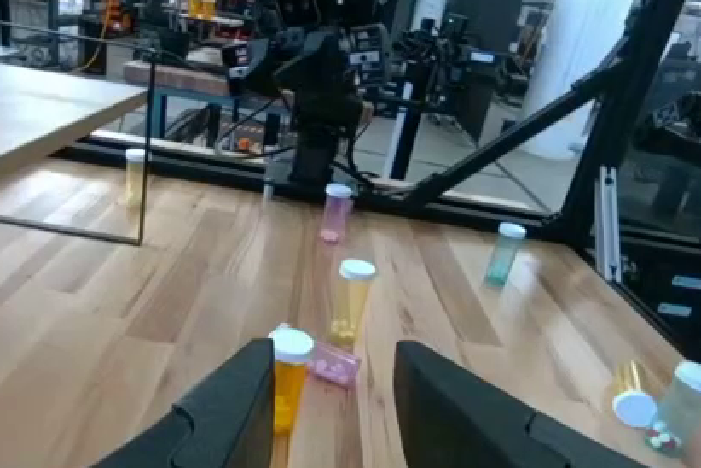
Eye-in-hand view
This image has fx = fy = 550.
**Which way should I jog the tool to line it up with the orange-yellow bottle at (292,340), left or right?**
To center on the orange-yellow bottle at (292,340), the arm must translate left.

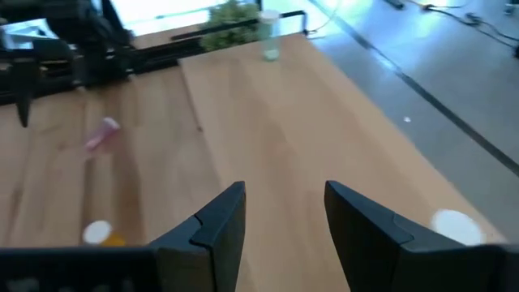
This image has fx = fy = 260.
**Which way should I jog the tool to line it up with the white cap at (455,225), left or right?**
To center on the white cap at (455,225), the arm must translate right.

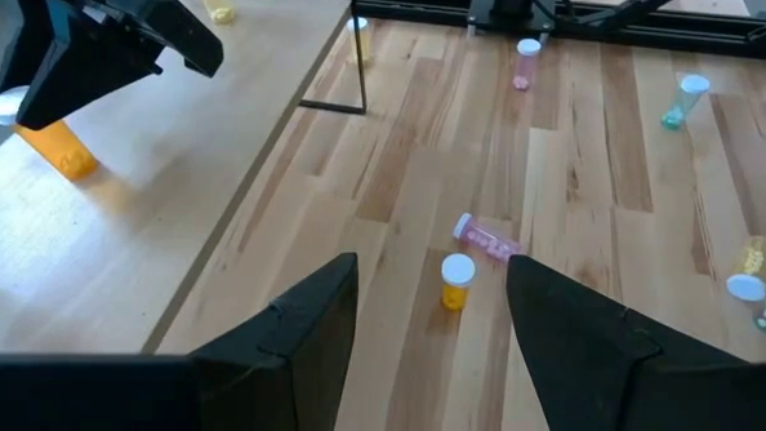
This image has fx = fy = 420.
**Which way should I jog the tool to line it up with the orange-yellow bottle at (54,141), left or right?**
To center on the orange-yellow bottle at (54,141), the arm must translate left.

